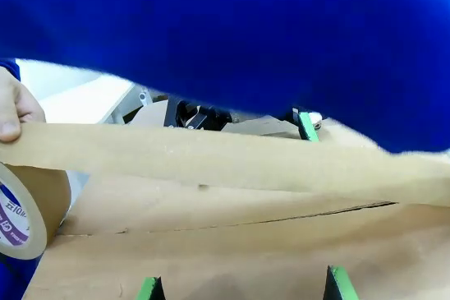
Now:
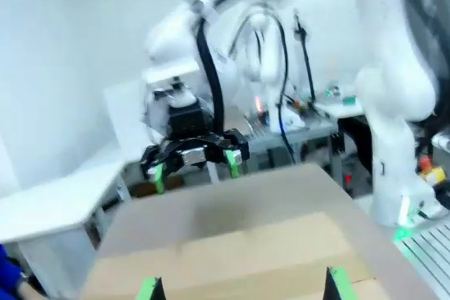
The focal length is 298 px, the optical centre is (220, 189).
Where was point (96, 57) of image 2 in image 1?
out of view
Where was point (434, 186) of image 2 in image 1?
out of view
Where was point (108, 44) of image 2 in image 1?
out of view
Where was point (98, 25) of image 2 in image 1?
out of view
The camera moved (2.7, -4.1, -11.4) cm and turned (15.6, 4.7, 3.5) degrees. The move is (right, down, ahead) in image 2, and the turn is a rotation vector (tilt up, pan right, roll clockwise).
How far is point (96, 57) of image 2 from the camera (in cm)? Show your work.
Same point in image 1: out of view, so can't triangulate
Estimated depth ≈ 285.2 cm
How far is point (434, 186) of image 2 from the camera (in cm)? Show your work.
Same point in image 1: out of view, so can't triangulate
Estimated depth ≈ 72.7 cm
